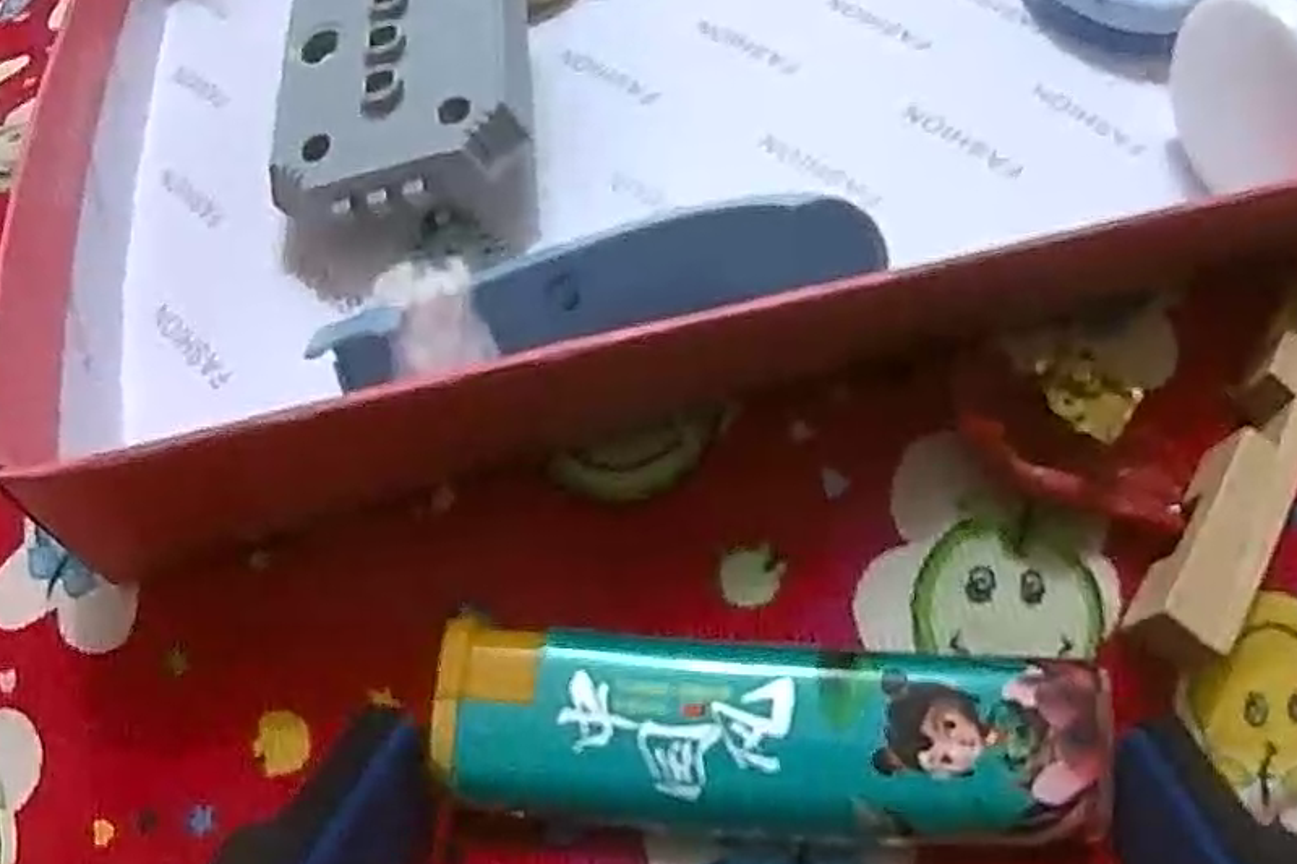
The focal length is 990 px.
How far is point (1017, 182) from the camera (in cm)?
15.9
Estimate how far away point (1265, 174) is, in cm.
14.3
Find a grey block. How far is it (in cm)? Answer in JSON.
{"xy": [404, 98], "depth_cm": 13.9}
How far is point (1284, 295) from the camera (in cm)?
14.3
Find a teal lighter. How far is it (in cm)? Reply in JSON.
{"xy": [766, 741], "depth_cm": 10.7}
